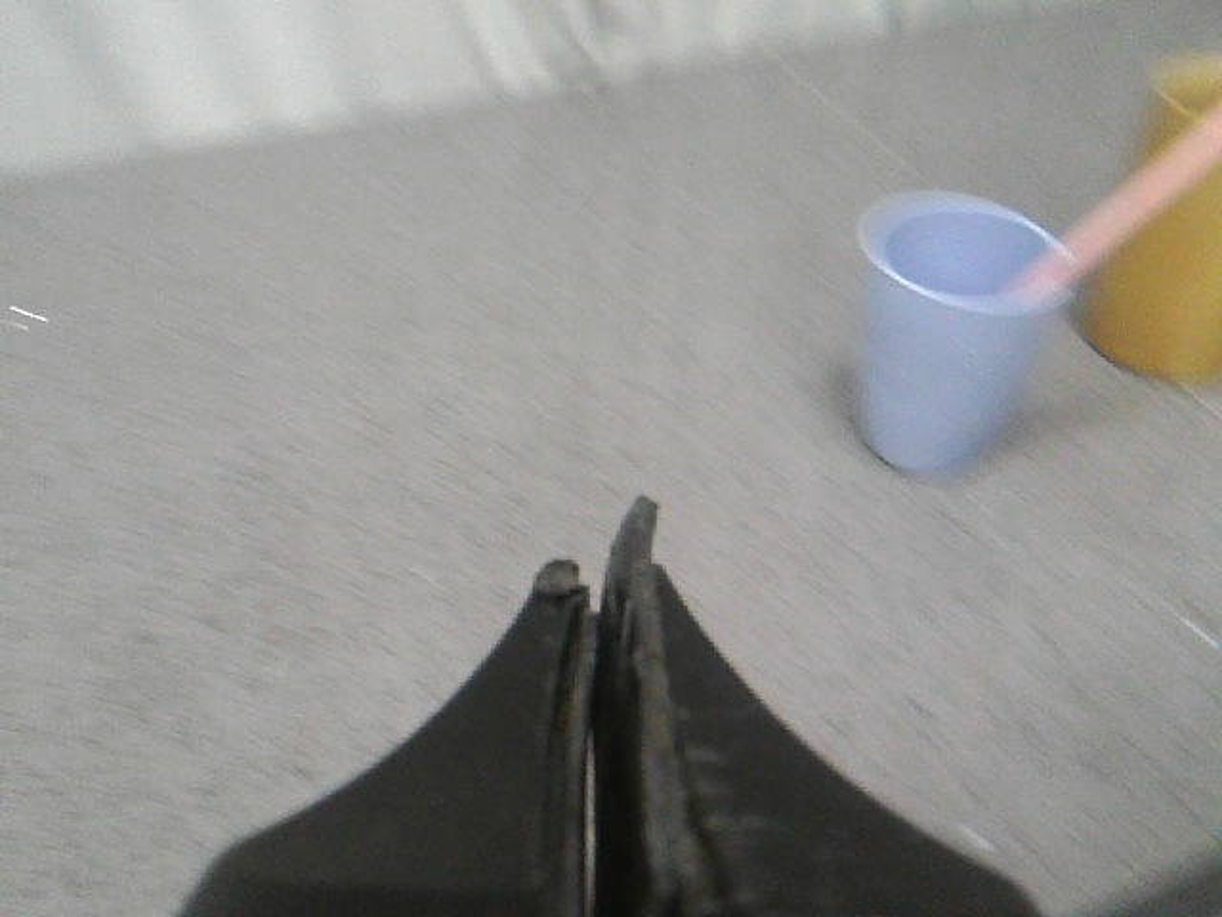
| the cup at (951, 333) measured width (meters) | 0.07 |
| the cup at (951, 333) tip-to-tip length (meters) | 0.12 |
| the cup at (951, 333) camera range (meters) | 0.37 |
